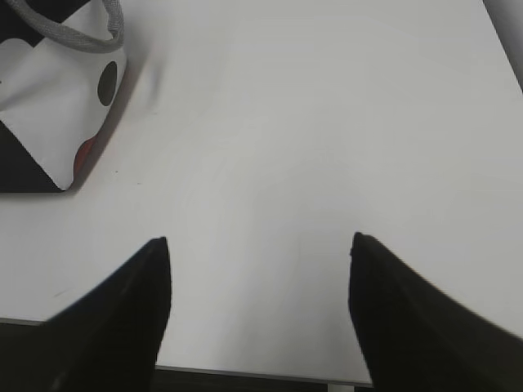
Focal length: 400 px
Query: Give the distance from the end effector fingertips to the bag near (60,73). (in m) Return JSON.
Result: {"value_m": 0.320}
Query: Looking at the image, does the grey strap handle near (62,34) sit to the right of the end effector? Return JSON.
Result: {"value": false}
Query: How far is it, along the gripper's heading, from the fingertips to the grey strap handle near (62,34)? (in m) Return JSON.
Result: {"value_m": 0.255}
